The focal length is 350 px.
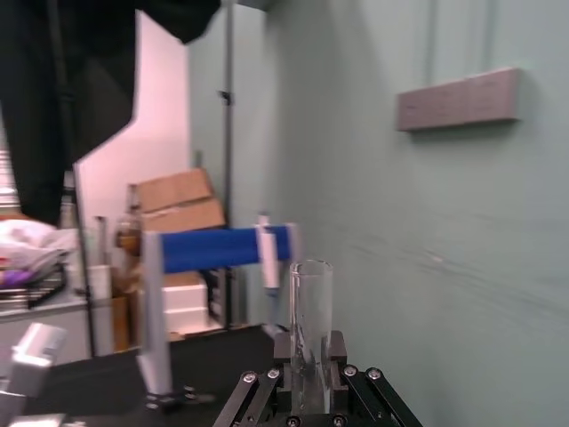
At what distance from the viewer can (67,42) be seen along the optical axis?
1.03 meters

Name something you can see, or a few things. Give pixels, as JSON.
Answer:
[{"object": "tube", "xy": [309, 331]}]

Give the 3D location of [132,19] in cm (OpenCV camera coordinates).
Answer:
(-50.7, -65.4, 113.4)

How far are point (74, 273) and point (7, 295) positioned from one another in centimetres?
28.4

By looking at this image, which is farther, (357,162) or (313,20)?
(313,20)

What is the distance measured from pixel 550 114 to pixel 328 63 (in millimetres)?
682

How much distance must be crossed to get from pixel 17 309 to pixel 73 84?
706mm

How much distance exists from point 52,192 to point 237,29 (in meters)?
1.17

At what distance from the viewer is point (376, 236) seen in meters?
0.96

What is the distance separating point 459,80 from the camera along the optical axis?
2.247ft

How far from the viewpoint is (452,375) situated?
774mm

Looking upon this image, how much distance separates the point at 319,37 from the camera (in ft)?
3.73

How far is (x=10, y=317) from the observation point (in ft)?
3.39

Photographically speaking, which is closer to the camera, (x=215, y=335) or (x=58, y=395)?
(x=58, y=395)

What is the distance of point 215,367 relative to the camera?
0.68 m

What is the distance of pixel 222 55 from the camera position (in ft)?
6.37

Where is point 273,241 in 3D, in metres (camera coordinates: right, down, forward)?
(-0.028, 0.043, 0.669)

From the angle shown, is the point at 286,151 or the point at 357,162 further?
the point at 286,151
